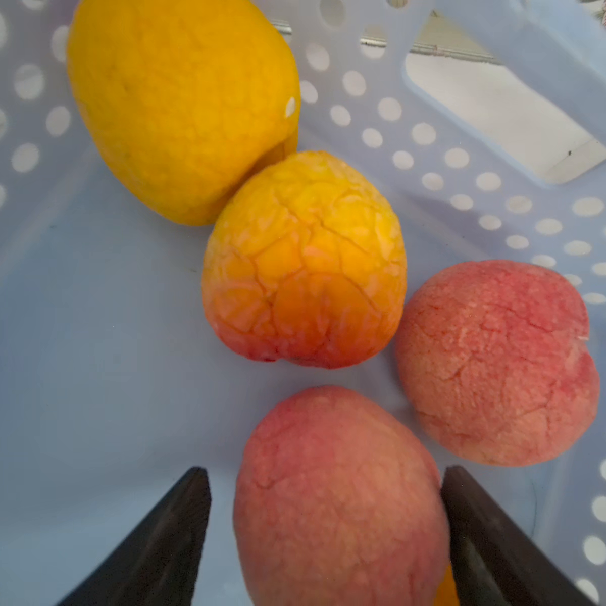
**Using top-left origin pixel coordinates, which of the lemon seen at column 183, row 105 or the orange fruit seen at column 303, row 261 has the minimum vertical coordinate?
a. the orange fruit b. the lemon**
b

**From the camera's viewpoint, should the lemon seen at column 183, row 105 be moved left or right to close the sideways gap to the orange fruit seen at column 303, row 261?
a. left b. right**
b

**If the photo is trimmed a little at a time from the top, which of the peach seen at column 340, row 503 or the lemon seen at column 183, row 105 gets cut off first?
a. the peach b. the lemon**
b

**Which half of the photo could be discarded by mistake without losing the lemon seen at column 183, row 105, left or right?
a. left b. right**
b

